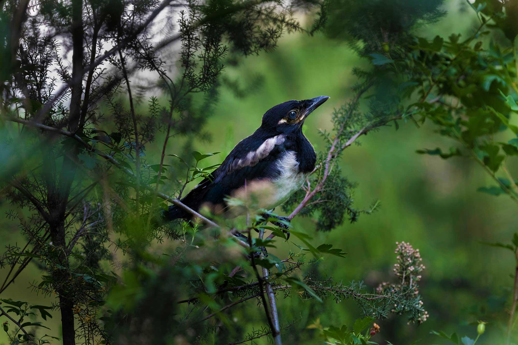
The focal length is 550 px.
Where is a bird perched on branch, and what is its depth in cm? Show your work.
Position in the image: (261, 162)
Endpoints: (167, 218), (328, 97)
Apparent size = √((328 − 167)² + (218 − 97)²) = 201 px
Actual size ≈ 24.8 cm
Distance from the camera = focal length × actual size ÷ apparent size = 550 × 24.8 ÷ 201 = 67.9 cm
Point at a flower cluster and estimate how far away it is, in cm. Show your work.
Position in the image: (406, 279)
Endpoints: (403, 241), (414, 319)
Apparent size = √((414 − 403)² + (319 − 241)²) = 79 px
Actual size ≈ 7.7 cm
Distance from the camera = focal length × actual size ÷ apparent size = 550 × 7.7 ÷ 79 = 53.6 cm
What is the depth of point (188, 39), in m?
0.45
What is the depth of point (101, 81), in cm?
43.2
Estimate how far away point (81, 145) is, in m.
0.42
